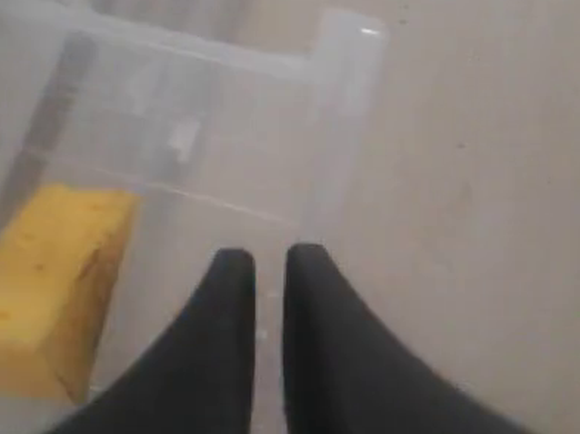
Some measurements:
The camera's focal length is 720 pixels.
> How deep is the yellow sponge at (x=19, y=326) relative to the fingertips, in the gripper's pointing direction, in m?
0.069 m
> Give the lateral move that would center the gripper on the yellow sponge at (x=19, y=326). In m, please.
Left 0.068 m
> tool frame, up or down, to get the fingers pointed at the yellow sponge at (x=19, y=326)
Down
